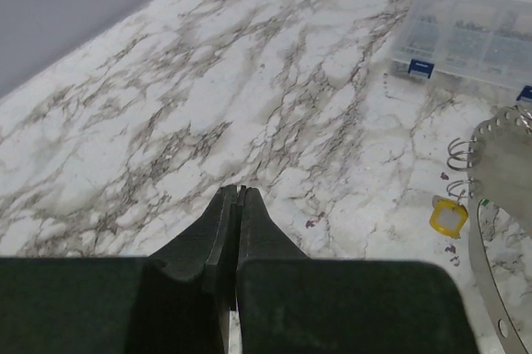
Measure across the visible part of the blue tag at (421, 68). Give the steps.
Real size ≈ 2.6 cm
Edge pixels: (410, 66), (432, 71)
Size in the image = √((432 - 410)² + (71 - 66)²) = 23 px
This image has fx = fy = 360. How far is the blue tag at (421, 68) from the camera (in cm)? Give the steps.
Depth = focal length × real size / size in the image = 360 × 2.6 / 23 = 40.7 cm
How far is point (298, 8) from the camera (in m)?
0.57
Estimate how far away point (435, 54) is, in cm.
42.4
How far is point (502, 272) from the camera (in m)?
0.33
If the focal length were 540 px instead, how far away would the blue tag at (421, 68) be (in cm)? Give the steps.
Depth = focal length × real size / size in the image = 540 × 2.6 / 23 = 61.0 cm
